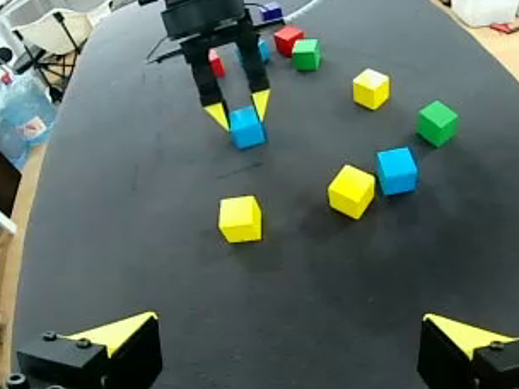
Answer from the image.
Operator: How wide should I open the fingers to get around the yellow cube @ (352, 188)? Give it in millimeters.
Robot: 37 mm
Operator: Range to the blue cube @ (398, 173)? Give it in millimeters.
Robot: 305 mm
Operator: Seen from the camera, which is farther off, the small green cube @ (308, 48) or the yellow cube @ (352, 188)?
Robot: the small green cube
